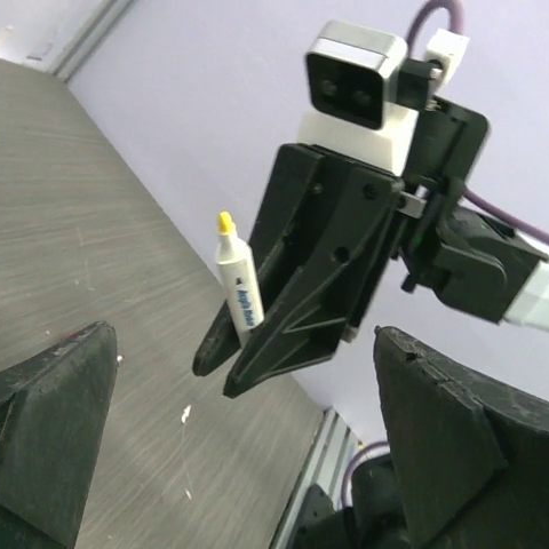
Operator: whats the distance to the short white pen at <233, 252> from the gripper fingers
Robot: The short white pen at <233, 252> sits 3.6 centimeters from the gripper's fingertips.
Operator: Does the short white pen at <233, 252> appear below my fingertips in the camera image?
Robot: No.
